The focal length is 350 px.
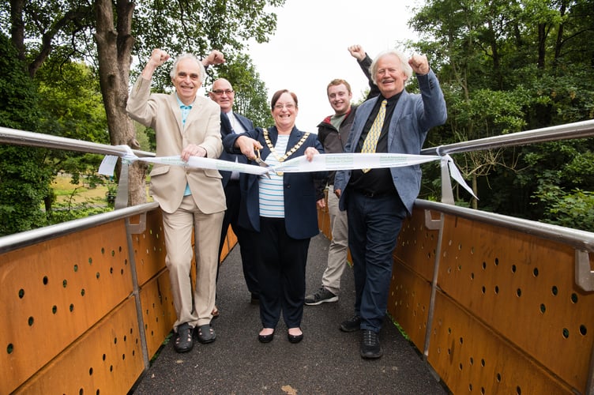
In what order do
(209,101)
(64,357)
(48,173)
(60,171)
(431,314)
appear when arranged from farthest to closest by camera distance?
(60,171), (48,173), (209,101), (431,314), (64,357)

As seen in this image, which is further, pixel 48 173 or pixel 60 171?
pixel 60 171

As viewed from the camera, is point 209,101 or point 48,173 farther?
point 48,173

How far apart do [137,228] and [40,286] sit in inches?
37.4

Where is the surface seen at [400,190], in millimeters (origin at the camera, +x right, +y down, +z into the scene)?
(804, -52, 2744)

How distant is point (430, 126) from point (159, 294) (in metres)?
2.53

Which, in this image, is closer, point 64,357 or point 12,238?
point 12,238

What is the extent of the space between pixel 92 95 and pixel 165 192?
20205 millimetres

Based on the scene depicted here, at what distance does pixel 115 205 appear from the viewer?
7.73ft

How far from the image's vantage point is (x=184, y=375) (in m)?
2.48

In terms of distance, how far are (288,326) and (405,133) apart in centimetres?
189

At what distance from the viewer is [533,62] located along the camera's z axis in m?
20.1

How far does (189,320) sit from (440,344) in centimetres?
194

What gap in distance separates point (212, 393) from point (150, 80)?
2214 millimetres

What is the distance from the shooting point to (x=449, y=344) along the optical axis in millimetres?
2275

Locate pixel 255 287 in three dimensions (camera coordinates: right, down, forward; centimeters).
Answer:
(-45, 98, 385)

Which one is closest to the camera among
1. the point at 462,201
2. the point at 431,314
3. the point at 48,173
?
the point at 431,314

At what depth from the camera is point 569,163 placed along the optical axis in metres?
14.9

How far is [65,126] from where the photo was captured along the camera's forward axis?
1628cm

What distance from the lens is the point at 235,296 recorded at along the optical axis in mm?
4074

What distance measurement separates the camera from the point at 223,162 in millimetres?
2664

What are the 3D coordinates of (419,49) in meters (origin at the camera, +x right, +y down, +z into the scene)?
(7.33, -8.90, 21.31)

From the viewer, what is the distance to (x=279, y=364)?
2625 mm
